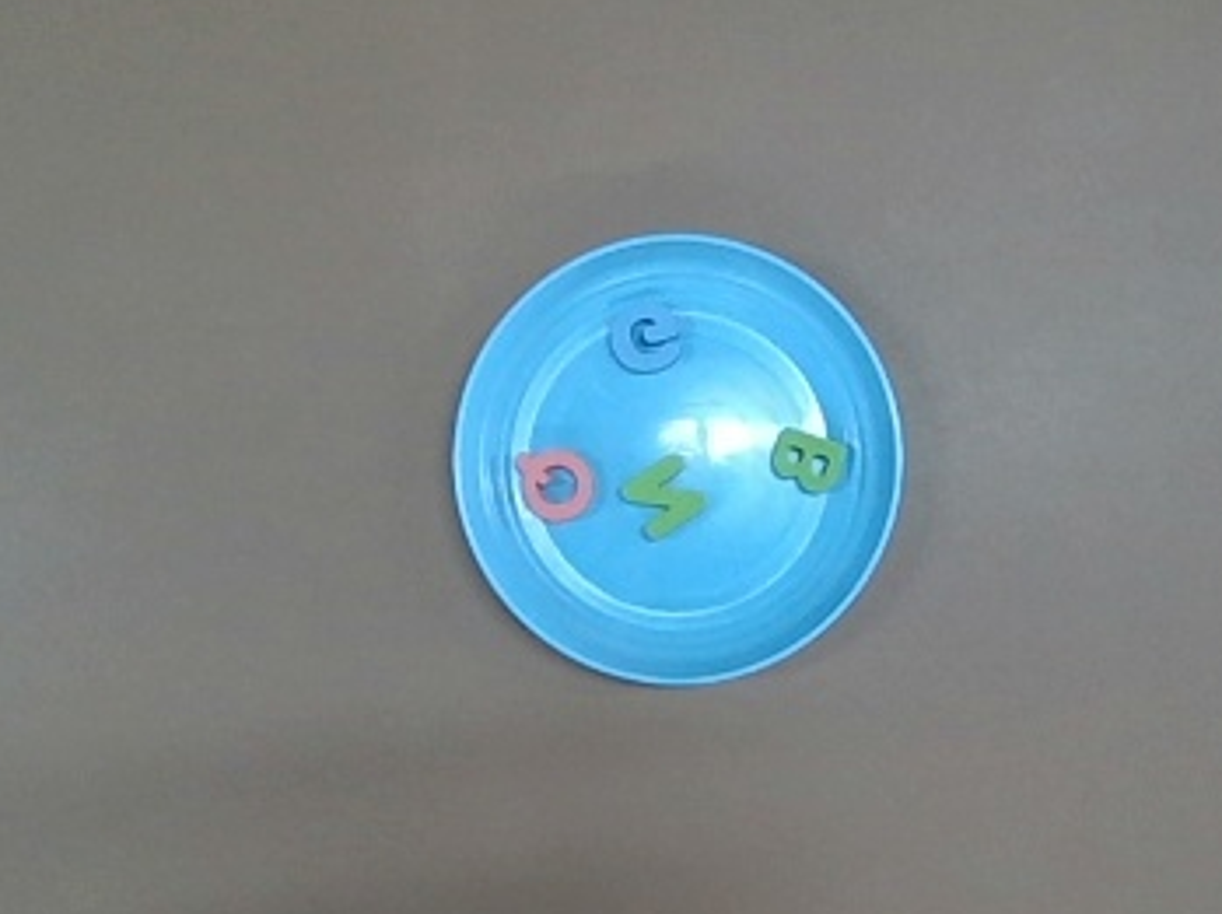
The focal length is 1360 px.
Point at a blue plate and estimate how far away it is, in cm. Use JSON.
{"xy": [751, 583], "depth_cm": 61.9}
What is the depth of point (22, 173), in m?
0.619
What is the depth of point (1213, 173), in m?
0.619
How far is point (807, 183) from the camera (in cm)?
61.9
